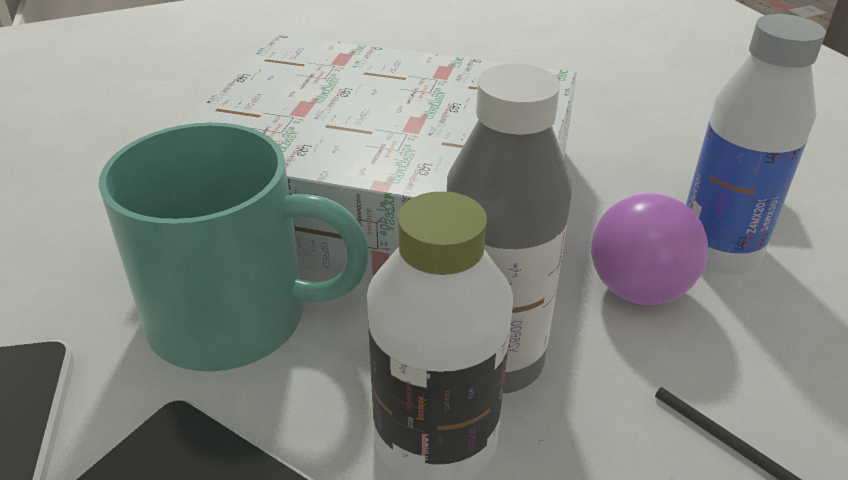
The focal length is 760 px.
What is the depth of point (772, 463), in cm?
31.5
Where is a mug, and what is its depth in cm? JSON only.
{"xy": [223, 259], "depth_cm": 32.0}
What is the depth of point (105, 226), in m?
0.443
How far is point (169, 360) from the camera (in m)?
0.360
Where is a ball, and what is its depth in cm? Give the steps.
Position in the image: (649, 248)
Edge pixels: (591, 249), (707, 249)
Size in pixels = 707 - 591 = 116 px
Actual size ≈ 5.5 cm
Depth = focal length × actual size / size in pixels = 760 × 5.5 / 116 = 36.0 cm
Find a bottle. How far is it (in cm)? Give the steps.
Position in the image: (438, 342)
Edge pixels: (369, 335), (509, 335)
Size in pixels = 509 - 369 = 140 px
Actual size ≈ 5.1 cm
Depth = focal length × actual size / size in pixels = 760 × 5.1 / 140 = 27.7 cm
